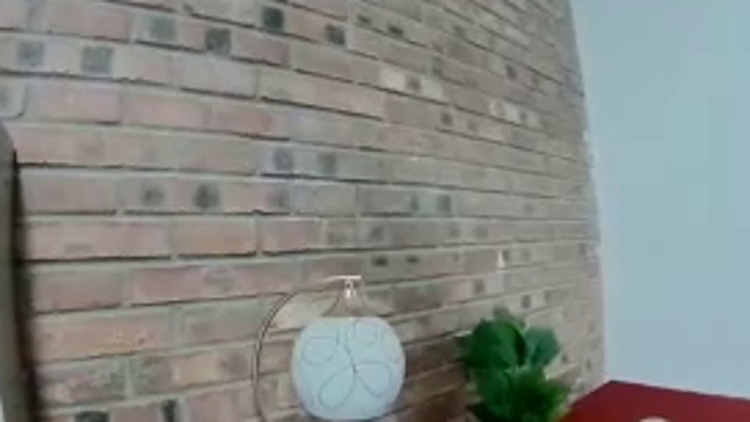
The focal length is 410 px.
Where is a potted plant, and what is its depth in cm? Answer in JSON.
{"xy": [505, 359], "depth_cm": 71.8}
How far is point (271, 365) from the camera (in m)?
0.586
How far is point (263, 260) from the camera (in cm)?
59.2
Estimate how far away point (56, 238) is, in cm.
42.2
